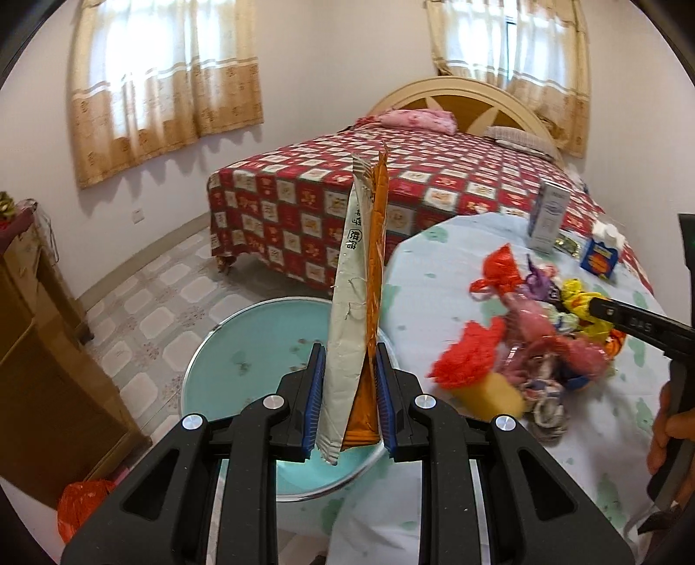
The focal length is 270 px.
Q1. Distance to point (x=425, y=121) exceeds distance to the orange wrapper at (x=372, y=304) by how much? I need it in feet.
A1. 5.4

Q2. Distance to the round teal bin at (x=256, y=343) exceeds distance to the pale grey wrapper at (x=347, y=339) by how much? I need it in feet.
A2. 0.7

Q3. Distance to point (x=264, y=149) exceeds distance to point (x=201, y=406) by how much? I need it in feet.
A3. 6.2

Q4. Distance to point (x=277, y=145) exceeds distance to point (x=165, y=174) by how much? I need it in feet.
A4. 2.7

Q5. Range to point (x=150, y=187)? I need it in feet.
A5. 4.4

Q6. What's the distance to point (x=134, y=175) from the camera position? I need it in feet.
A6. 3.9

